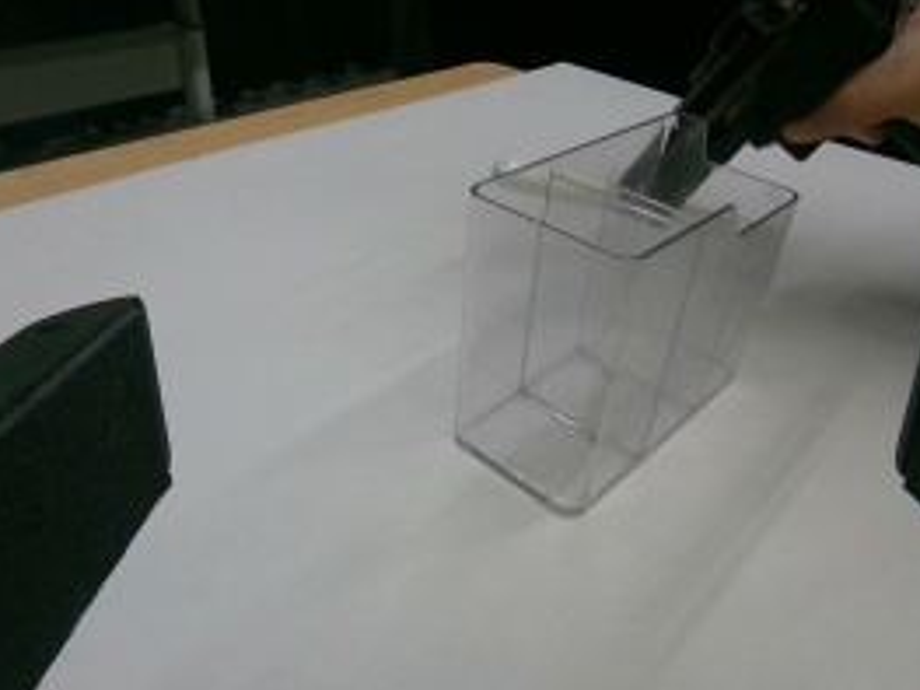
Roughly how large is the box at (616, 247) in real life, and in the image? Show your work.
True size ≈ 16.1 cm
Opposite edges: (529, 491), (664, 115)
Size in pixels = √((664 − 529)² + (491 − 115)²) = 400 px
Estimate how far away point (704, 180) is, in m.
0.31
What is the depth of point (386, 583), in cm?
23.7
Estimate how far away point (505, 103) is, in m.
0.64
